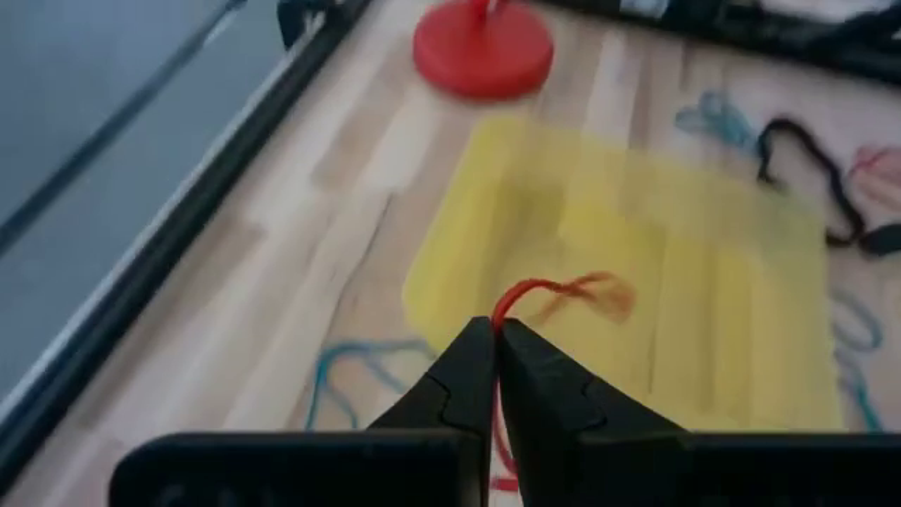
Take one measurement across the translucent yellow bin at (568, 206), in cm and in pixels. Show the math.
True size ≈ 31.7 cm
Edges: (436, 217), (830, 339)
Size in the image = √((830 − 436)² + (339 − 217)²) = 412 px
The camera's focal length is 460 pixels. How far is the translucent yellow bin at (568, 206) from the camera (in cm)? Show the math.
Depth = focal length × true size ÷ size in the image = 460 × 31.7 ÷ 412 = 35.4 cm
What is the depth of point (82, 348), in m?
0.297
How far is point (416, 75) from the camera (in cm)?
46.7
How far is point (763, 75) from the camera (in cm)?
49.9
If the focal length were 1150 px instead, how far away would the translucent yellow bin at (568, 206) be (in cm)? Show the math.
Depth = focal length × true size ÷ size in the image = 1150 × 31.7 ÷ 412 = 88.5 cm
